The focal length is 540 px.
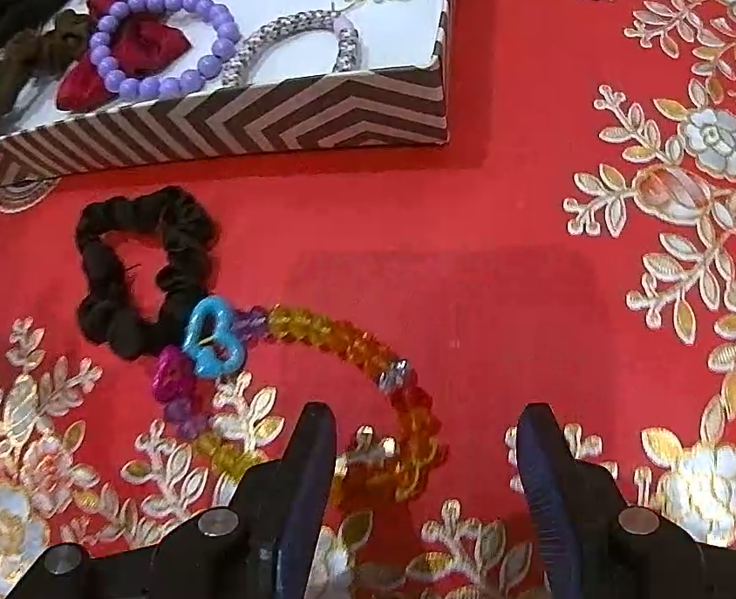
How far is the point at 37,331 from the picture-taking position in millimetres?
181

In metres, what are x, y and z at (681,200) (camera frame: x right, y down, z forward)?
(0.095, -0.030, 0.142)

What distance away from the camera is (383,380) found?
0.142 m

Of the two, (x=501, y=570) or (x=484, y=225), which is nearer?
(x=501, y=570)

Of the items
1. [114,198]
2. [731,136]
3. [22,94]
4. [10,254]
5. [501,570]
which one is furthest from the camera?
[22,94]

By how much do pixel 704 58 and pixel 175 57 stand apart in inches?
8.49

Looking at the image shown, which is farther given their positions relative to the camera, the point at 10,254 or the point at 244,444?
the point at 10,254

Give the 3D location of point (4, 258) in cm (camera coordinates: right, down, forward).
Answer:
(-16.4, -1.7, 20.1)

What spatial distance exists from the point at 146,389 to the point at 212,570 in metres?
0.104

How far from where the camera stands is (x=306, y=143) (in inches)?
6.64

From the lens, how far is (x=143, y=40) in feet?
0.673

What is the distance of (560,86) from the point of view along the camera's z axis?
0.541 feet

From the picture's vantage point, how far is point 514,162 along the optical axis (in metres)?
0.159

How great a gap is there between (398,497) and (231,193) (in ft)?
0.369

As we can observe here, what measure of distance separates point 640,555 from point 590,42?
0.567 ft

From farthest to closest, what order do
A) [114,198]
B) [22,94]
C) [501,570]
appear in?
1. [22,94]
2. [114,198]
3. [501,570]

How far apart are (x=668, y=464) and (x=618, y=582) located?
0.067m

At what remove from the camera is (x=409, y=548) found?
12.9 centimetres

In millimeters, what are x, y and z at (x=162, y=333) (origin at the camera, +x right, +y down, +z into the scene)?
(-62, 11, 153)

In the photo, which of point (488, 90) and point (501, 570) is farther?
point (488, 90)

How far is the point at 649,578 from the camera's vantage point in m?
0.061

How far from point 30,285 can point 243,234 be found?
0.101 m

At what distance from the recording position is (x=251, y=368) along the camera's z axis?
6.15 inches
